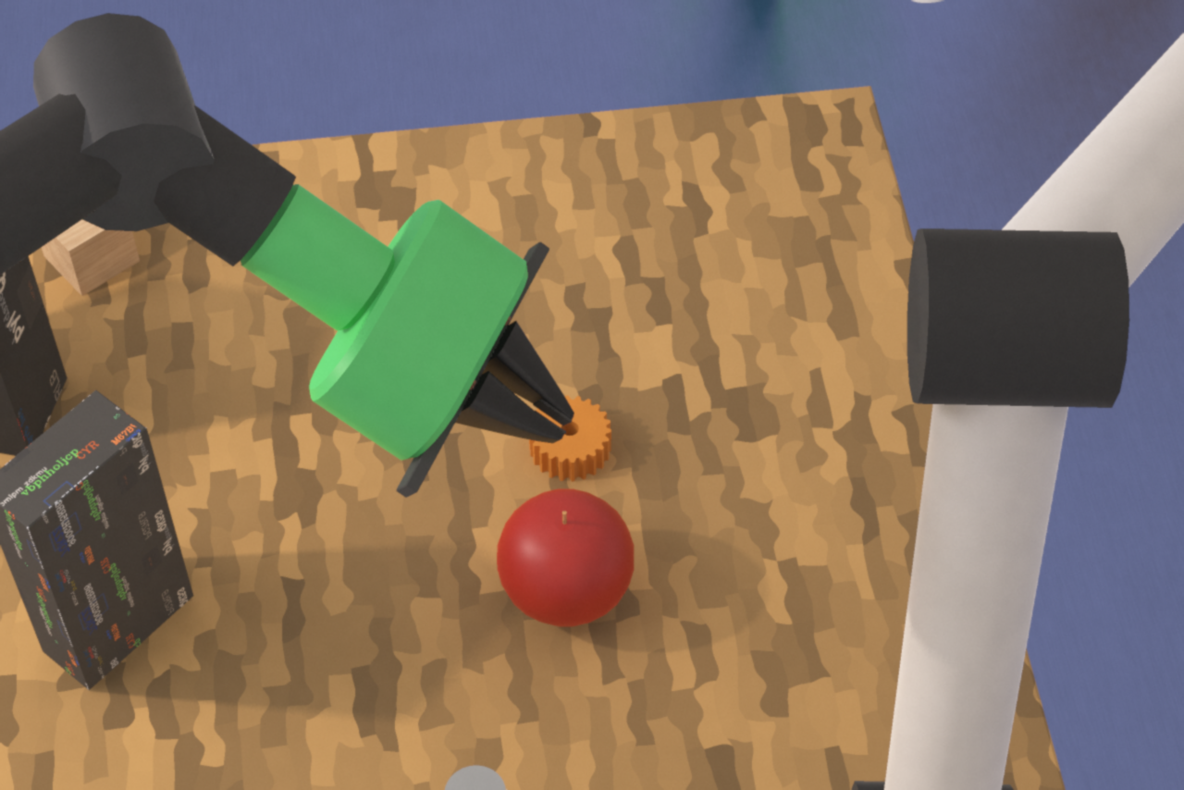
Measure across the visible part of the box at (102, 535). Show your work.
True size ~ 9.3 cm
Edges: (11, 571), (168, 510)
Size in pixels = sqrt((168 - 11)**2 + (571 - 510)**2) = 168 px
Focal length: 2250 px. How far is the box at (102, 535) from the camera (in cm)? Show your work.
Depth = focal length * true size / size in pixels = 2250 * 9.3 / 168 = 124.6 cm
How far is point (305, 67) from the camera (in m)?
2.726
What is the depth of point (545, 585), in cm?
129.6
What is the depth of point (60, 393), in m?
1.454
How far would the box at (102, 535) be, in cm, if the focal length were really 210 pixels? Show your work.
Depth = focal length * true size / size in pixels = 210 * 9.3 / 168 = 11.6 cm
